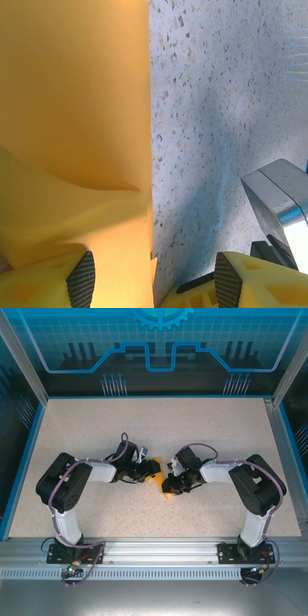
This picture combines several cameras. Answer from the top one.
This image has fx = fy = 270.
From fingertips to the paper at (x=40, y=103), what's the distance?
2.5 inches
